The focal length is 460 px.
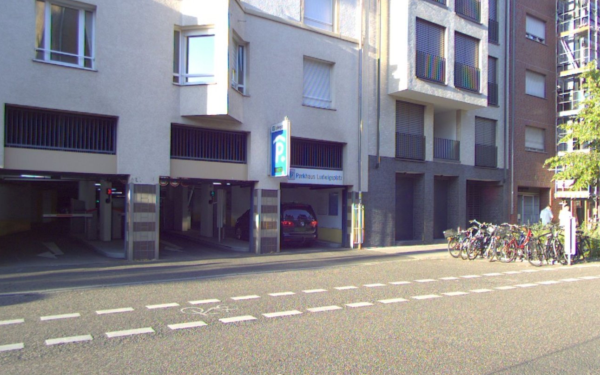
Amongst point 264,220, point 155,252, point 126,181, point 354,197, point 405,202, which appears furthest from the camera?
point 405,202

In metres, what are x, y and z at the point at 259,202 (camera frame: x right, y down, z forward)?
(-1.31, 0.46, 14.69)

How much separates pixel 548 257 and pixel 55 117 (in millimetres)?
14563

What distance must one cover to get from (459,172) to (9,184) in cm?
2065

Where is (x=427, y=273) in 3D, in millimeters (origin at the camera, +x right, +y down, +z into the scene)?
(2901, 1892, 10383)

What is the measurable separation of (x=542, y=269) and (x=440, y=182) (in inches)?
391

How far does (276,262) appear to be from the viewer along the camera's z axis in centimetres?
1225

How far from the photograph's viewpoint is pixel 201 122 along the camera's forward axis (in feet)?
44.8

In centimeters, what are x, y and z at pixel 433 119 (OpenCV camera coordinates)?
(629, -306, 2165)

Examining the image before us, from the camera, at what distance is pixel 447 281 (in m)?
9.40

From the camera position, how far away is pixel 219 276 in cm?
989

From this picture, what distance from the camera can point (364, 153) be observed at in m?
17.3

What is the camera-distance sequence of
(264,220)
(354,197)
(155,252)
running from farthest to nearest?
(354,197)
(264,220)
(155,252)

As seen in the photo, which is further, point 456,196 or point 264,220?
point 456,196

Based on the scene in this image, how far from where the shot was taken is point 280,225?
52.5 feet

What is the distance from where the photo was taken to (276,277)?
32.0ft

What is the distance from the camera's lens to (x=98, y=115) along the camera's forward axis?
12.2 metres

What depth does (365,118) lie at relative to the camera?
685 inches

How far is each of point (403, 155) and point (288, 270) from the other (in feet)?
31.0

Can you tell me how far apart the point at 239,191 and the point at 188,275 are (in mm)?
13822

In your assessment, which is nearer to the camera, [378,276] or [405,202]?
[378,276]

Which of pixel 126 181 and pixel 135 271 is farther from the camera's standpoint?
pixel 126 181

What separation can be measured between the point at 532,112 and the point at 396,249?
525 inches
